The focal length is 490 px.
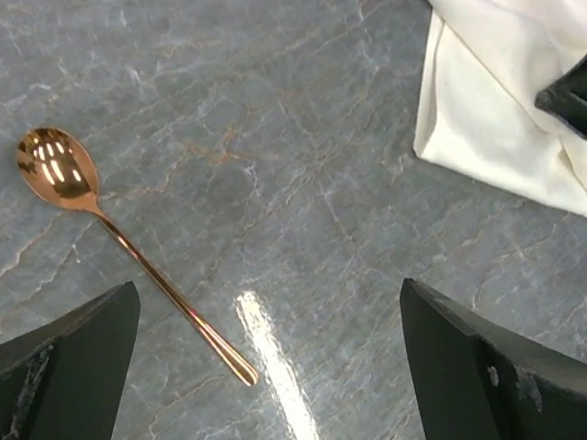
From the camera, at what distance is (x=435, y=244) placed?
39.8 centimetres

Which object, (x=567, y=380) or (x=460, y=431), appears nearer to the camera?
(x=567, y=380)

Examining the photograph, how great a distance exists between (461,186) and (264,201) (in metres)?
0.175

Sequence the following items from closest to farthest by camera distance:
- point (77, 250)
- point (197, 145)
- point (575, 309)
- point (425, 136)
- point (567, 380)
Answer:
point (567, 380)
point (77, 250)
point (197, 145)
point (425, 136)
point (575, 309)

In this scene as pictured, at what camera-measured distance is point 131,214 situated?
1.041ft

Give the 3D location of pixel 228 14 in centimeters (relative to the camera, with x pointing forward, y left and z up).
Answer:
(36.8, 4.9, 15.3)

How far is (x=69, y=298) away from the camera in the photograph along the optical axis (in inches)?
11.62

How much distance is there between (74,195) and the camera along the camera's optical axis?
0.292m

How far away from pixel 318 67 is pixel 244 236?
149mm

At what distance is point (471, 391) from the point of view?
96mm

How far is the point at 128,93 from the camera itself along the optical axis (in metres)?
0.331

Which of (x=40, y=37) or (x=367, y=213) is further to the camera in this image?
(x=367, y=213)

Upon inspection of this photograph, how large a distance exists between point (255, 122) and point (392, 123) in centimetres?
11.6

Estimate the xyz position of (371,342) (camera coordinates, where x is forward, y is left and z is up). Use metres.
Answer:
(0.363, -0.057, -0.090)

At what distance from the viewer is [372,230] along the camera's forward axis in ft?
1.245

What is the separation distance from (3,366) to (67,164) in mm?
227

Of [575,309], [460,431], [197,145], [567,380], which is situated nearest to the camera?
[567,380]

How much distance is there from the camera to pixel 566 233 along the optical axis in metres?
0.451

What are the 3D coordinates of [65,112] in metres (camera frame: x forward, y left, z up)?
(0.314, 0.147, 0.070)

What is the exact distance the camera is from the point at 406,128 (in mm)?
408

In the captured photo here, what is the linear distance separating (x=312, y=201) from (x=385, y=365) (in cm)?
13.2

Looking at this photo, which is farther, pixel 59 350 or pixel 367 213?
pixel 367 213

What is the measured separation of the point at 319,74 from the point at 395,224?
13.0 centimetres
